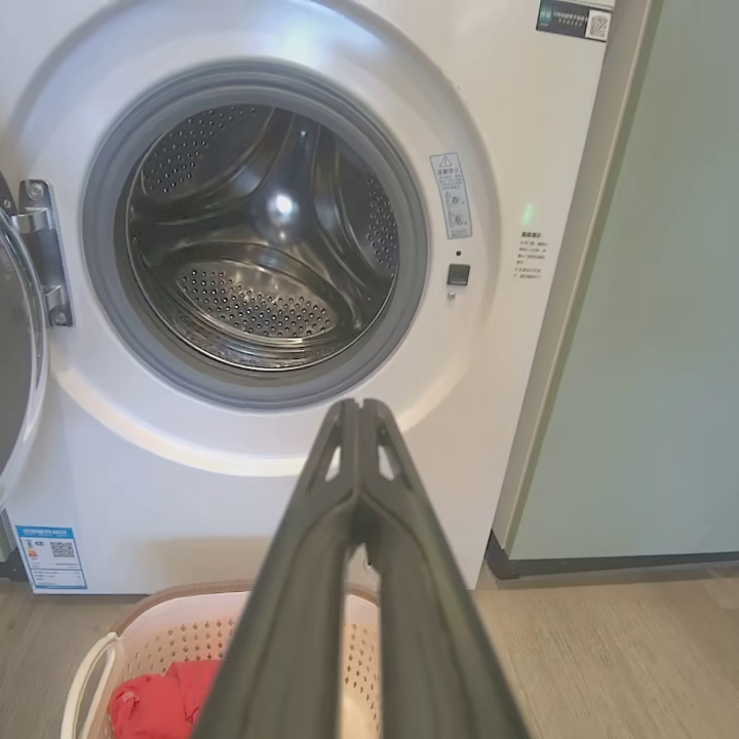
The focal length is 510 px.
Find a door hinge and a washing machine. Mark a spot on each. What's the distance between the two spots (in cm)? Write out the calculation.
Door hinge: at (36, 217), depth ~ 45.2 cm
Washing machine: at (118, 227), depth ~ 47.7 cm
Offset across the image ~ 6.4 cm
Depth offset = 47.7 - 45.2 = 2.5 cm
Straight-line distance = sqrt(offset across the image**2 + depth offset**2) = sqrt(6.4**2 + 2.5**2) = 6.9 cm
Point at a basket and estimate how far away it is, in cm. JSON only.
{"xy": [178, 627], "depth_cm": 53.6}
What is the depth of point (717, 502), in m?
0.71
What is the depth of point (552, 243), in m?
0.50
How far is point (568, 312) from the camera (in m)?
0.55
